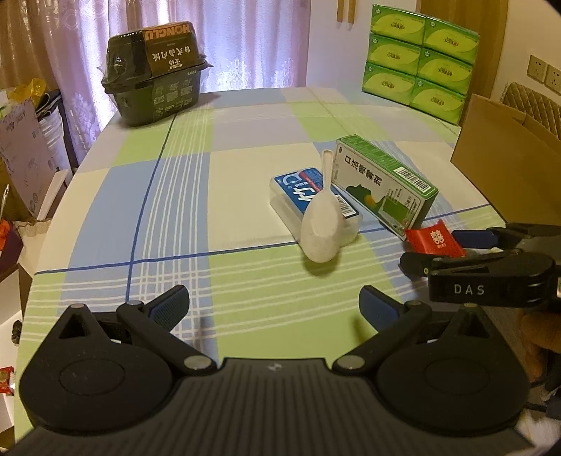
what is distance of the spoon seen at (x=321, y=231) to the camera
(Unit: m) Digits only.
0.195

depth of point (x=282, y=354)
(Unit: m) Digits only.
0.161

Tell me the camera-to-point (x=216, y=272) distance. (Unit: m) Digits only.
0.207

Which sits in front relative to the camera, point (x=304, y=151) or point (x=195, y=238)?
point (x=195, y=238)

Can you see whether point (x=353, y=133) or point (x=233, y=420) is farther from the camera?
point (x=353, y=133)

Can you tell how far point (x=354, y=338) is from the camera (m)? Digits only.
0.170

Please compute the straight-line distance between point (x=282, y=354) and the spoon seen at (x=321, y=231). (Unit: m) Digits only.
0.094

